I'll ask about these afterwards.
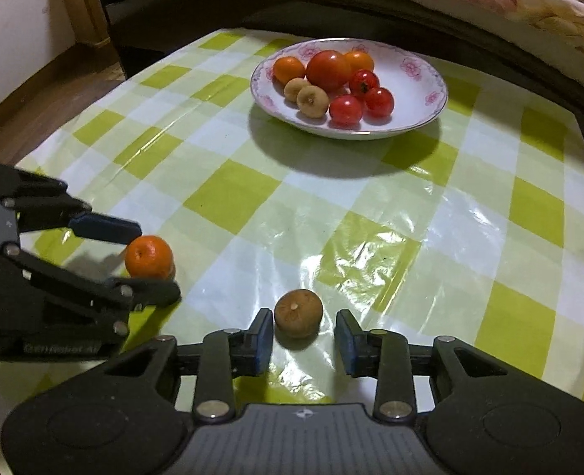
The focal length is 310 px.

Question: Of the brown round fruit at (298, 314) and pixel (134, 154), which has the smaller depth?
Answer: The brown round fruit at (298, 314) is closest.

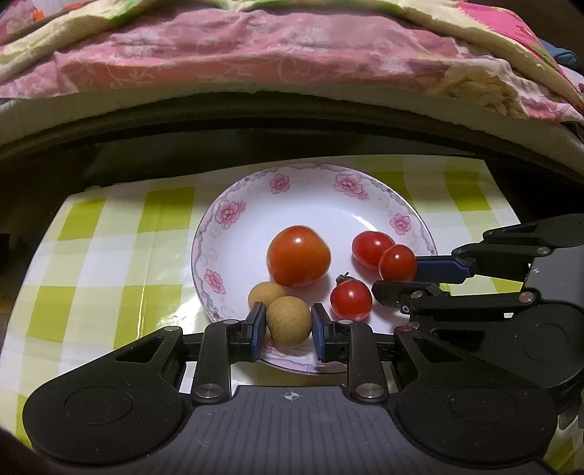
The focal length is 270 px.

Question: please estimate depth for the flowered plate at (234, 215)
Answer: 0.219 metres, roughly.

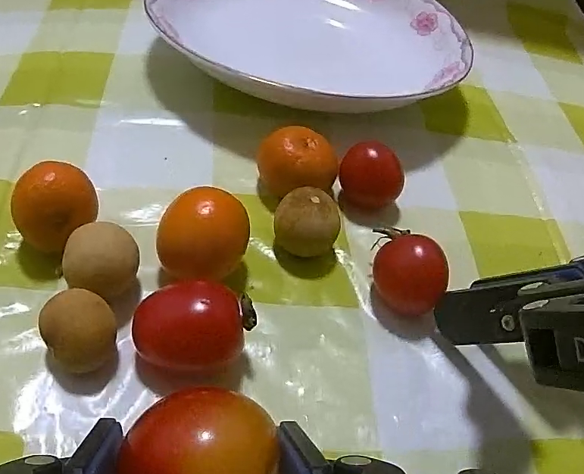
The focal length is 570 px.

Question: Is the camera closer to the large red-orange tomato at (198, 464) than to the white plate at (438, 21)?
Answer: yes

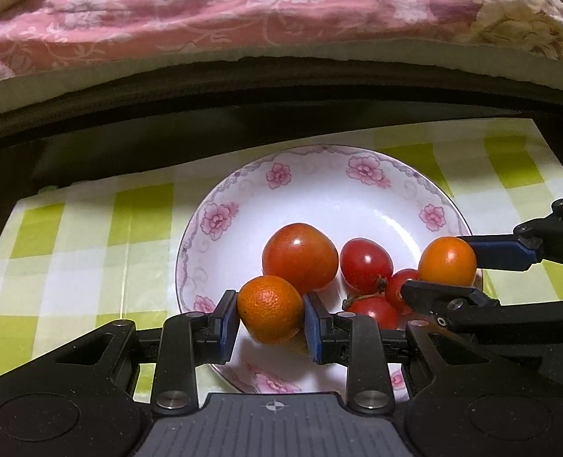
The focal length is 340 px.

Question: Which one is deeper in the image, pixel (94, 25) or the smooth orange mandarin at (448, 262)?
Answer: Pixel (94, 25).

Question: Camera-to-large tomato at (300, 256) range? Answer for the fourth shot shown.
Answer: About 0.176 metres from the camera.

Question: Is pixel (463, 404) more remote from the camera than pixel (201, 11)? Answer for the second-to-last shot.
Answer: no

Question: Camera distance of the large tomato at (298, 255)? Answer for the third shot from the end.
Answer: The depth is 0.172 metres.

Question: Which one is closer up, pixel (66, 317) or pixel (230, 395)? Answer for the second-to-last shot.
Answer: Pixel (230, 395), it seems.

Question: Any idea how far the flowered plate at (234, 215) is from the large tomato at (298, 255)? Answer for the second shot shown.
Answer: About 0.076 metres, straight-line.

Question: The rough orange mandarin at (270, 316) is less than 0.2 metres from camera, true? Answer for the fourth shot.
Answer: yes

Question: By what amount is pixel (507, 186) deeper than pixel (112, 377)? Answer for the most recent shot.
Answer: 0.177 metres, approximately.

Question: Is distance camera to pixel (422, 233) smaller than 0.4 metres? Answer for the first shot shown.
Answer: yes

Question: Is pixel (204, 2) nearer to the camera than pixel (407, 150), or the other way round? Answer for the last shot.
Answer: Pixel (204, 2) is nearer.

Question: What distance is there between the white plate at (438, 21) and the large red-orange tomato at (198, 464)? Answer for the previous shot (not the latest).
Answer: Looks like 0.298 metres.

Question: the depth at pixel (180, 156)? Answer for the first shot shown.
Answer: The depth is 0.256 metres.

